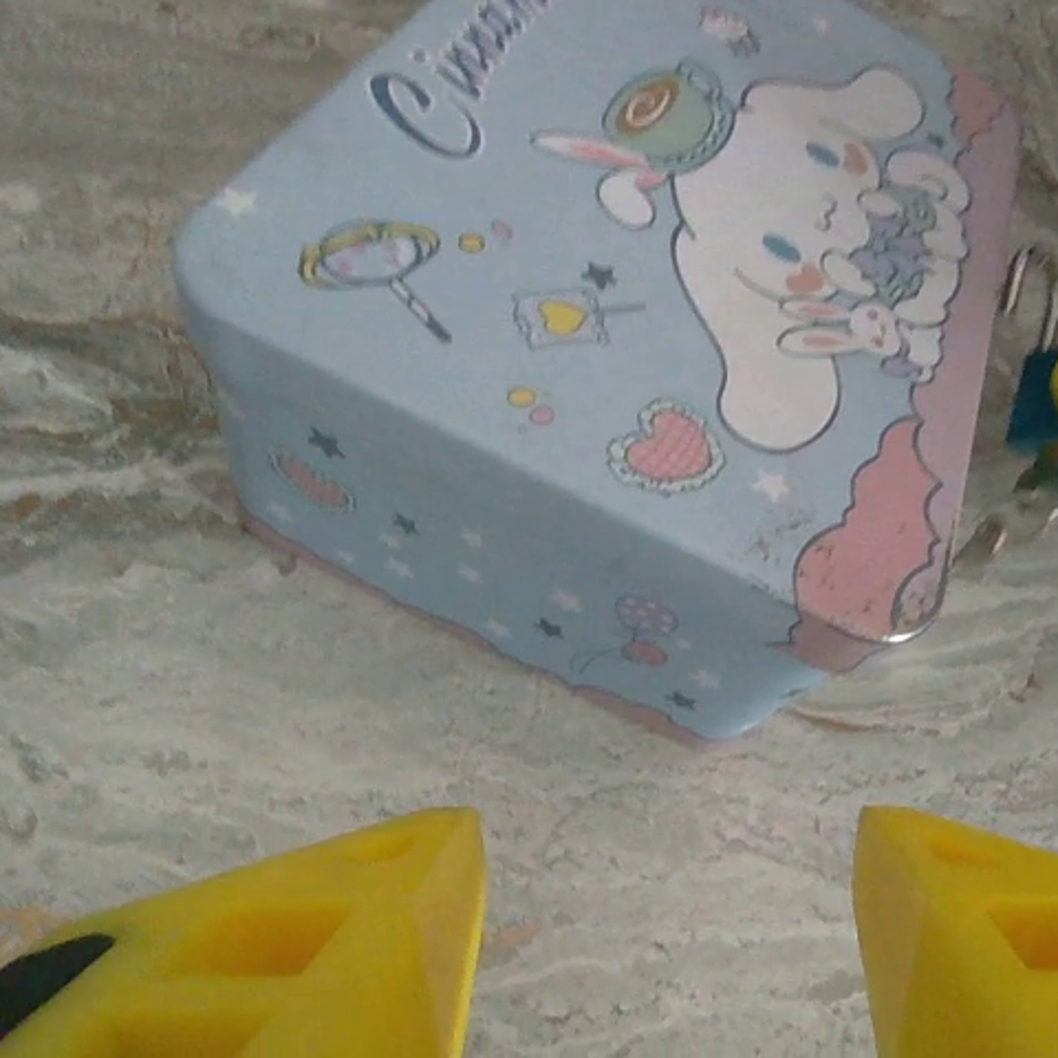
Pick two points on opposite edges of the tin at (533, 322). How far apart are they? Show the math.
True size ≈ 13.6 cm
Opposite edges: (174, 255), (978, 407)
Size in pixels = √((978 - 174)² + (407 - 255)²) = 818 px
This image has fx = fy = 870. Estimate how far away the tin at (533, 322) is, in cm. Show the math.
Depth = focal length × true size / size in pixels = 870 × 13.6 / 818 = 14.5 cm
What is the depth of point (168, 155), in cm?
22.4
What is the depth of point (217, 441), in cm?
19.1
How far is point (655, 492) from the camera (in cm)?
13.0
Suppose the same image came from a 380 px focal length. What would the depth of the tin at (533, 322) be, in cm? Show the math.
Depth = focal length × true size / size in pixels = 380 × 13.6 / 818 = 6.3 cm
